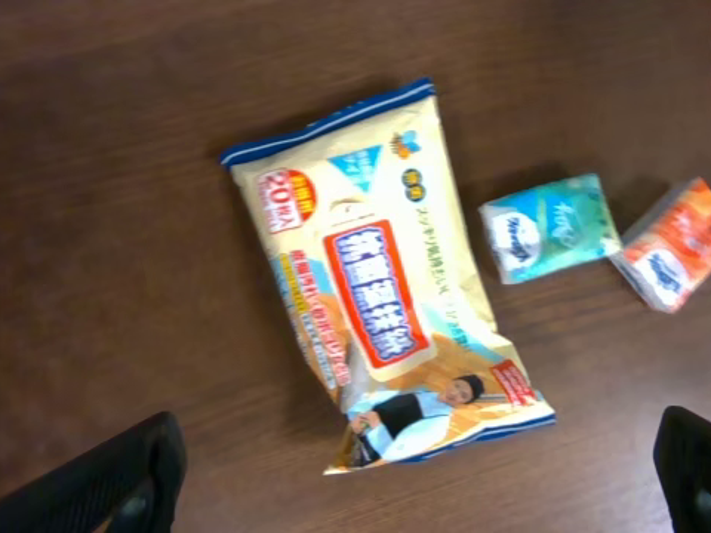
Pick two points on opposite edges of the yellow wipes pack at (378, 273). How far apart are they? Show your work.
Physical size ≈ 20.9 cm
Endpoints: (323, 119), (443, 451)
Size in pixels = √((443 − 323)² + (451 − 119)²) = 353 px
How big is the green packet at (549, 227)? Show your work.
Physical size ≈ 7.6 cm
Endpoints: (491, 245), (608, 211)
Size in pixels = √((608 − 491)² + (245 − 211)²) = 122 px
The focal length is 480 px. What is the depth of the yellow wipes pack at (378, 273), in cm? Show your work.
Distance = focal length × physical size ÷ size in pixels = 480 × 20.9 ÷ 353 = 28.4 cm
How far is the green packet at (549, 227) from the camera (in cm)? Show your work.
Distance = focal length × physical size ÷ size in pixels = 480 × 7.6 ÷ 122 = 29.9 cm
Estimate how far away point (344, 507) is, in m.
0.302
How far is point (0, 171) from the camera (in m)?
0.300
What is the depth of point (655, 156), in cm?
33.5
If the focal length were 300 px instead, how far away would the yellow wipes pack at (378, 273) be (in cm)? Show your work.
Distance = focal length × physical size ÷ size in pixels = 300 × 20.9 ÷ 353 = 17.8 cm
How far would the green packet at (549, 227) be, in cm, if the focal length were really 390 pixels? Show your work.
Distance = focal length × physical size ÷ size in pixels = 390 × 7.6 ÷ 122 = 24.3 cm
